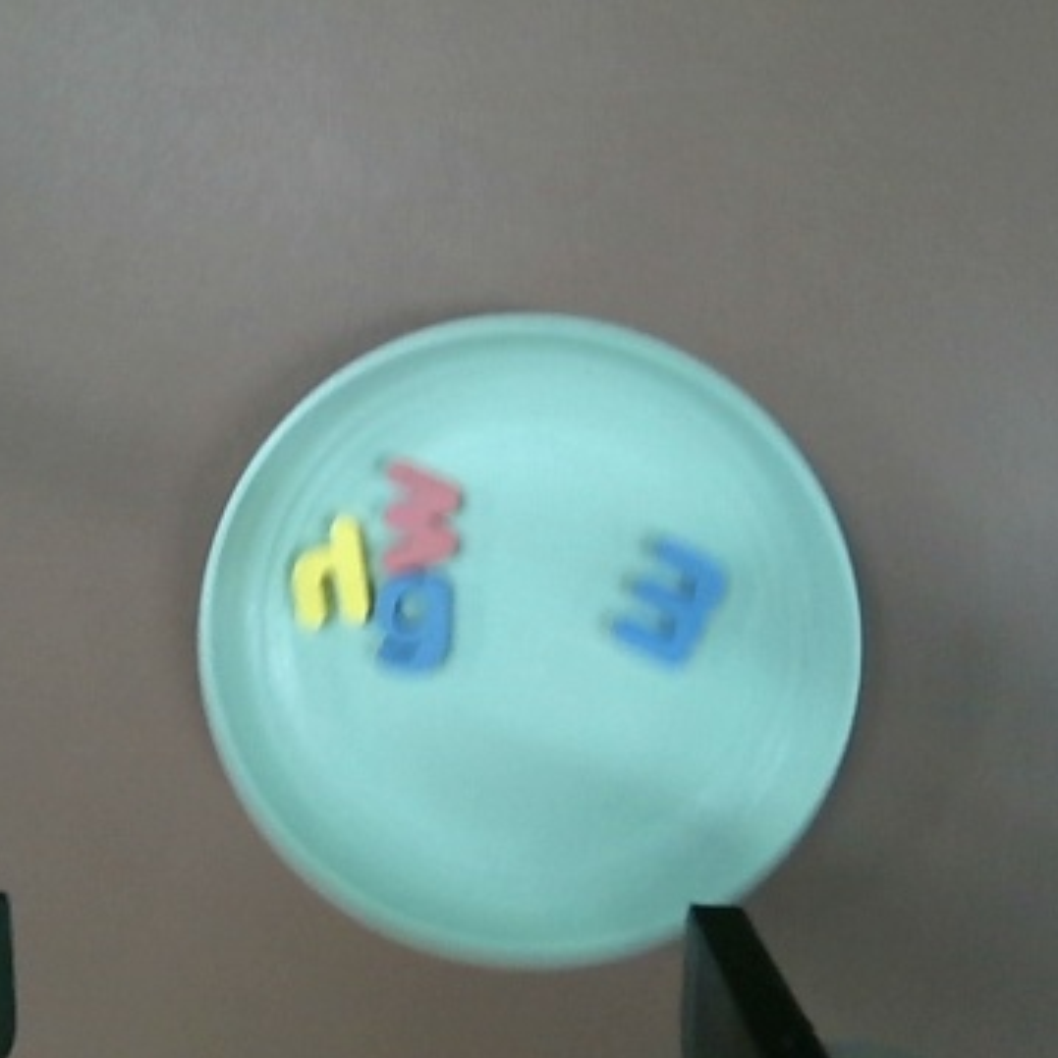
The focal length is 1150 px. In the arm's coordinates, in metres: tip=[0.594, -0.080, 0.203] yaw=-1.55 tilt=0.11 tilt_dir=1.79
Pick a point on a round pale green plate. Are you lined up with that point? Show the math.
Round pale green plate: at (526, 803)
Where the gripper would land: (462, 647)
Offset right in the image ≈ 0.020 m
Offset up in the image ≈ -0.051 m
Image right, in the arm's axes = (cos(yaw), sin(yaw)) = (cos(-1.55), sin(-1.55)) = (0.021, -1.000)
Image up, in the arm's axes = (-sin(yaw), cos(yaw)) = (1.000, 0.021)
Move = offset right × image right + offset up × image up = 0.020 × (0.021, -1.000) + (-0.051) × (1.000, 0.021) = (-0.051, -0.021) m
Target = tip + move = (0.594, -0.080) + (-0.051, -0.021) = (0.543, -0.101) m
Length of the move = √((-0.051)² + (-0.021)²) = 0.055 m
Lined up (within 0.02 m)? 0.055 ≥ 0.02, so no
